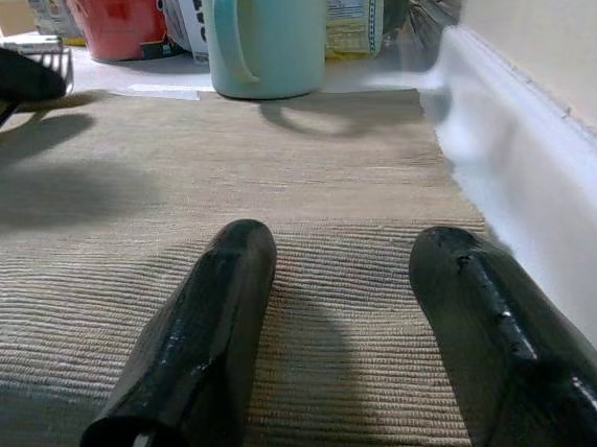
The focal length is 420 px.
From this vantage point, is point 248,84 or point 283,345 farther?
point 248,84

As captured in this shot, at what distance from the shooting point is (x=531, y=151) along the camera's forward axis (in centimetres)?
12.6

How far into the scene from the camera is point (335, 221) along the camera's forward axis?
0.134 metres

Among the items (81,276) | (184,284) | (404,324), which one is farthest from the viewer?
(81,276)

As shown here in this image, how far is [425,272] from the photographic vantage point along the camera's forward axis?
9.9 centimetres

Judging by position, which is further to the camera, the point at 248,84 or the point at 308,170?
the point at 248,84

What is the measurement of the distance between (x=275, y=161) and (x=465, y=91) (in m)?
0.105

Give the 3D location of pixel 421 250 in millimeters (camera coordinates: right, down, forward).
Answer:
(30, 6, 102)

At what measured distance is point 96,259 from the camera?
0.123 m

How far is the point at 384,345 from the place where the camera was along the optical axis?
9.2cm

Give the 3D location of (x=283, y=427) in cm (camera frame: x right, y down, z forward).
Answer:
(-0.3, 3.8, 7.9)

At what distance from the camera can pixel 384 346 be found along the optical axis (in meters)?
0.092

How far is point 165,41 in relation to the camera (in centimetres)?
41.3

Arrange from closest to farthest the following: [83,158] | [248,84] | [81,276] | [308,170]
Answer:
[81,276]
[308,170]
[83,158]
[248,84]

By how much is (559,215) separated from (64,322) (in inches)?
4.93

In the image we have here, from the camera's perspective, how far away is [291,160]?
183 mm

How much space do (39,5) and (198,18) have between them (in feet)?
0.953

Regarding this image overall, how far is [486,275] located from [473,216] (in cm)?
6.3

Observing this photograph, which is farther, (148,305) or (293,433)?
(148,305)

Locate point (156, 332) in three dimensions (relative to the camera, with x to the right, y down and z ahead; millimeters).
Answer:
(-22, 17, 64)

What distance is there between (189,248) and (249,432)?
65 millimetres

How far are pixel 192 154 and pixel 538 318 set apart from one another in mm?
167

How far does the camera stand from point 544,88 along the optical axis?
14.5cm
